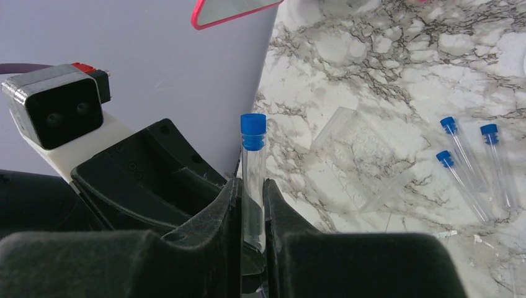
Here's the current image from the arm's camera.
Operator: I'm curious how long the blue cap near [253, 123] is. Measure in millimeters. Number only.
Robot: 18
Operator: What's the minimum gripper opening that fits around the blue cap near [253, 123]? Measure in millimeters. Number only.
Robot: 12
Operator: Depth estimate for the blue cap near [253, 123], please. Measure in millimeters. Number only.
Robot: 127
